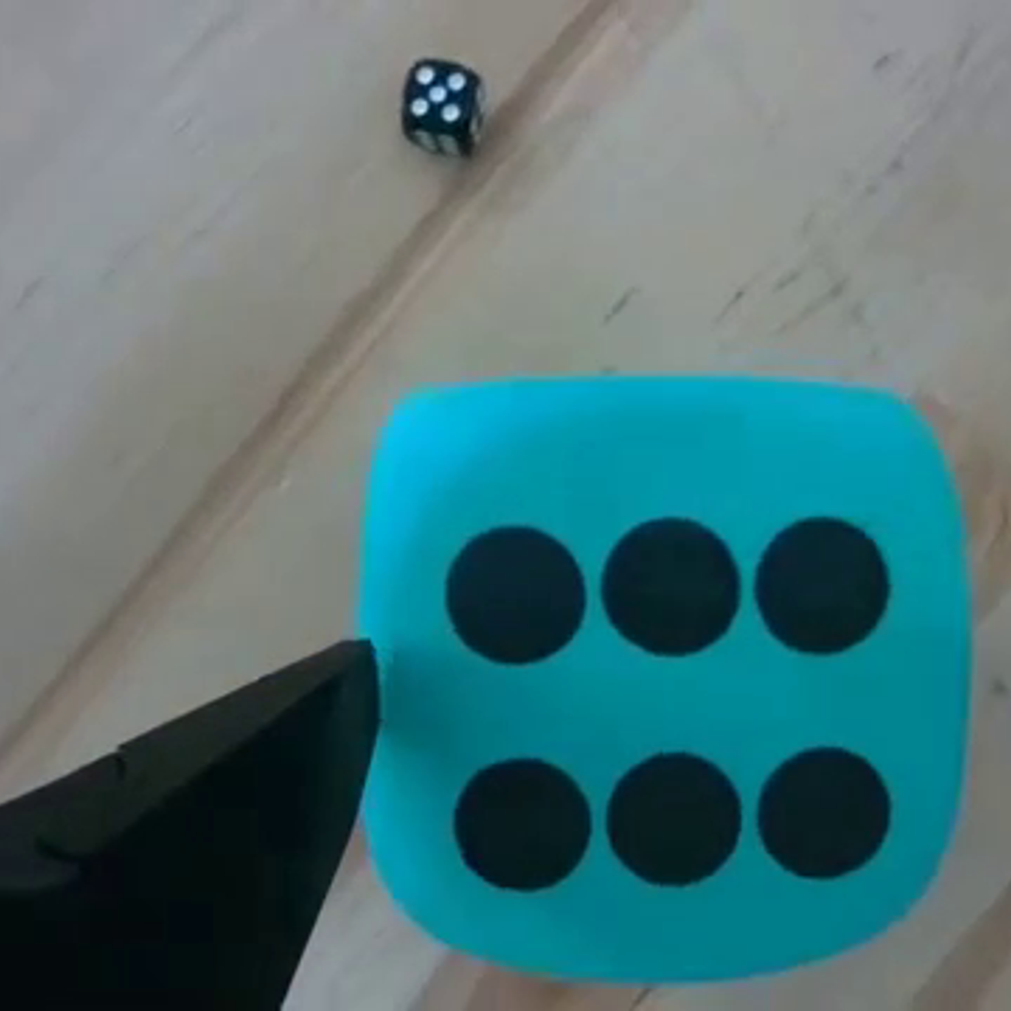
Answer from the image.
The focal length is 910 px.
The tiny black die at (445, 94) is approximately 0.014 m in width.
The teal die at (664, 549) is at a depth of 0.110 m.
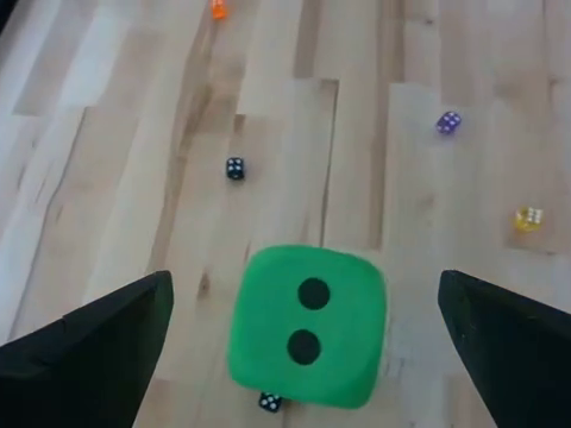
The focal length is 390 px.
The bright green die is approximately 0.075 m in width.
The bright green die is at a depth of 0.191 m.
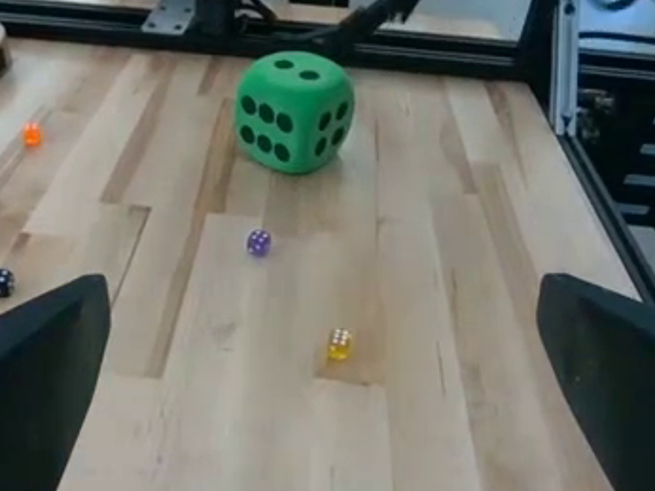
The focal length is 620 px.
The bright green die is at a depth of 0.484 m.
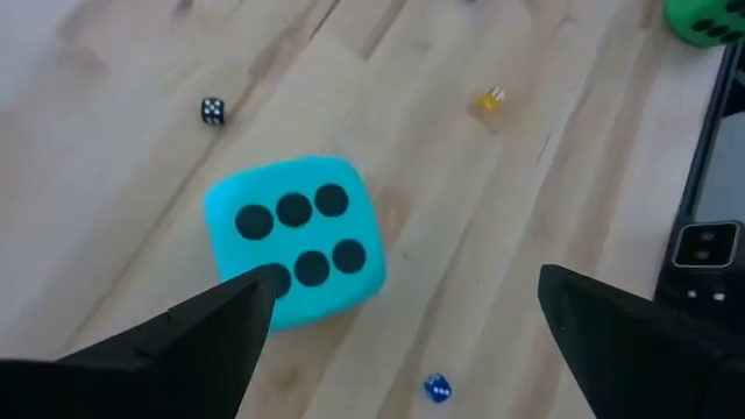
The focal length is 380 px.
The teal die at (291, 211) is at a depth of 0.180 m.
